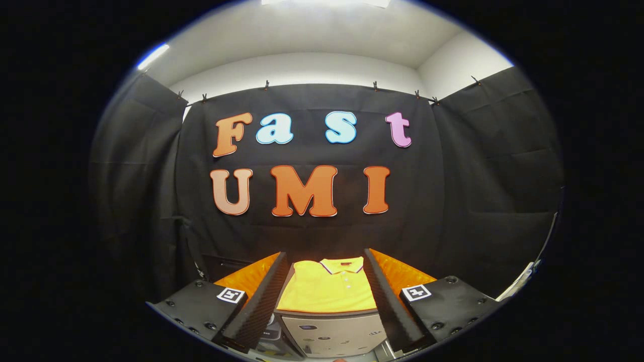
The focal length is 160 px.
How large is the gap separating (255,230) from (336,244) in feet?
1.632

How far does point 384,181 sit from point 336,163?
32.2cm

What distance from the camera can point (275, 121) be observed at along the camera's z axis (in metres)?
0.962

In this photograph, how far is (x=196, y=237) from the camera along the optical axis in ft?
2.717

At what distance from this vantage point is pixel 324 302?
35.6 cm

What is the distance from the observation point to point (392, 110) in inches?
40.13

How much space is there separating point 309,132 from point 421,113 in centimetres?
92.6

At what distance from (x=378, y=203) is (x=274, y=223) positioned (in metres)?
0.633

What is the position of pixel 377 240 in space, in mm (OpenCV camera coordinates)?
(320, 384, 957)

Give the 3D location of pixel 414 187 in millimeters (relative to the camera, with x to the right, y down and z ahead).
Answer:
(578, -2, 984)

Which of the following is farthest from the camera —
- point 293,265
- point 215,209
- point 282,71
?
point 282,71

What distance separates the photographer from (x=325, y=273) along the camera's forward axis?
0.498 meters

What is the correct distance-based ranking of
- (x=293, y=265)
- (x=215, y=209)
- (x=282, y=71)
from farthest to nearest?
1. (x=282, y=71)
2. (x=215, y=209)
3. (x=293, y=265)

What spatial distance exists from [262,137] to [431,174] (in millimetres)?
1173

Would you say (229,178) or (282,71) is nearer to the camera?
(229,178)

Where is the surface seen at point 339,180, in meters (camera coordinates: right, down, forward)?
(0.075, -0.044, 0.943)

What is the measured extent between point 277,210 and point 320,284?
576 millimetres

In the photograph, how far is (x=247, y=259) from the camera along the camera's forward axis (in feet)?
2.932

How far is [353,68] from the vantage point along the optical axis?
43.81 inches

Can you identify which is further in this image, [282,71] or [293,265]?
[282,71]

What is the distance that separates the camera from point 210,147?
905 mm

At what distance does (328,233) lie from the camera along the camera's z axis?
3.067 ft
